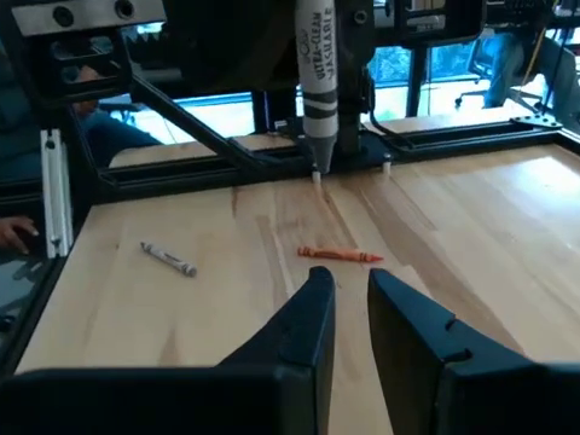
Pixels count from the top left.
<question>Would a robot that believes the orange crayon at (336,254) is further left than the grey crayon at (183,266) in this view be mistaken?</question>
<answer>Yes</answer>
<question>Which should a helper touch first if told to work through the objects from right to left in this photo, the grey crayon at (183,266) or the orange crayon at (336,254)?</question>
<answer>The orange crayon</answer>
